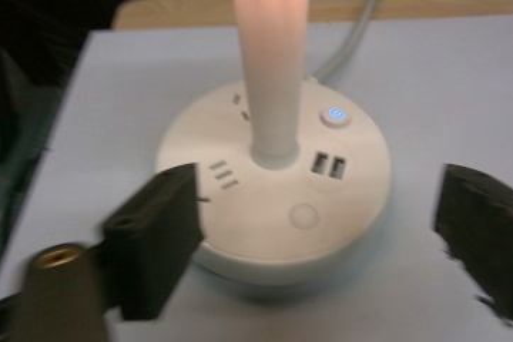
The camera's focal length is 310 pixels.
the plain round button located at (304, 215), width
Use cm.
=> 1.2
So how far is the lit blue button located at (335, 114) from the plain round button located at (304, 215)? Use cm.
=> 6.3
